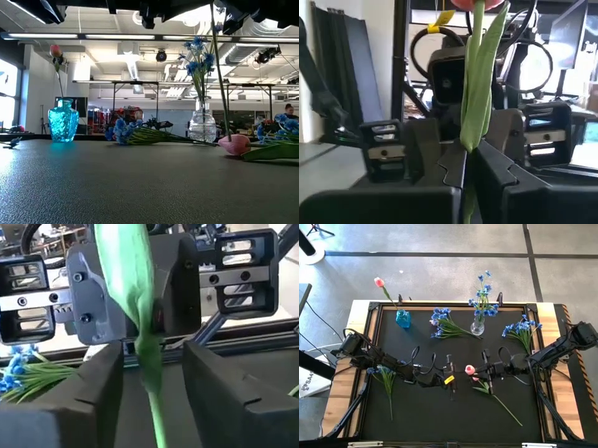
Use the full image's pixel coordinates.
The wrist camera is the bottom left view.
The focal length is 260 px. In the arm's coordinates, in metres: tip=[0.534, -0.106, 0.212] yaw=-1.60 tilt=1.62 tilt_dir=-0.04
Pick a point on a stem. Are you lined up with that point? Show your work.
Stem: pixel (150, 378)
Where the gripper would land if it went straight down: (156, 354)
Gap right in the image ~ -0.004 m
Gap up in the image ~ -0.008 m
Image right, in the arm's axes = (cos(yaw), sin(yaw)) = (cos(-1.60), sin(-1.60)) = (-0.029, -1.000)
Image up, in the arm's axes = (-sin(yaw), cos(yaw)) = (1.000, -0.029)
Move = gap right * image right + gap up * image up = -0.004 * (-0.029, -1.000) + (-0.008) * (1.000, -0.029) = (-0.008, 0.004) m
Goal = tip + move = (0.534, -0.106) + (-0.008, 0.004) = (0.526, -0.102) m
Length of the move = sqrt((-0.008)**2 + 0.004**2) = 0.009 m
Lined up (within 0.02 m)? 0.009 < 0.02, so yes
